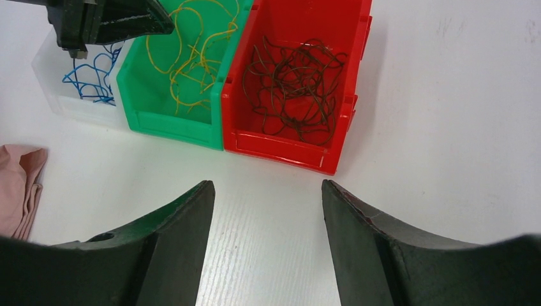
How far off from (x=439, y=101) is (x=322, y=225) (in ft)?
0.625

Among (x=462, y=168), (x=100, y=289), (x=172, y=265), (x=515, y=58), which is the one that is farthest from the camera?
(x=515, y=58)

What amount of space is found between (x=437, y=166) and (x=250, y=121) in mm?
205

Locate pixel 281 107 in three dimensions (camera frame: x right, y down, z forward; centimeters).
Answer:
(1.5, -5.5, 32.6)

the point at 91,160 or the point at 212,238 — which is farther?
the point at 91,160

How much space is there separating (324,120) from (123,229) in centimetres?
25.5

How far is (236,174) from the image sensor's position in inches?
12.55

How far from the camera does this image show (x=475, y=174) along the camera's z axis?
0.908 feet

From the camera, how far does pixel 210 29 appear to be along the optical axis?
0.376m

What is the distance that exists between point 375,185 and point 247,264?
6.17 inches

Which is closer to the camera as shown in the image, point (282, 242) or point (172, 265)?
point (172, 265)

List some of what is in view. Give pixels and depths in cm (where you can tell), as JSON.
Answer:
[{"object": "red bin", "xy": [281, 150], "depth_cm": 27.5}, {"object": "clear bin", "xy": [76, 109]}]

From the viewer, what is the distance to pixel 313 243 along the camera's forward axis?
282 millimetres

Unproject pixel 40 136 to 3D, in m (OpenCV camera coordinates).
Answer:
(-0.320, -0.024, 0.382)

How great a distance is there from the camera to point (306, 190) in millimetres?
300

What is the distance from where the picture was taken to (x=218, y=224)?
0.304m

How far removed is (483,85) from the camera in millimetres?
303

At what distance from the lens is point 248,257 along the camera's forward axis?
0.289m
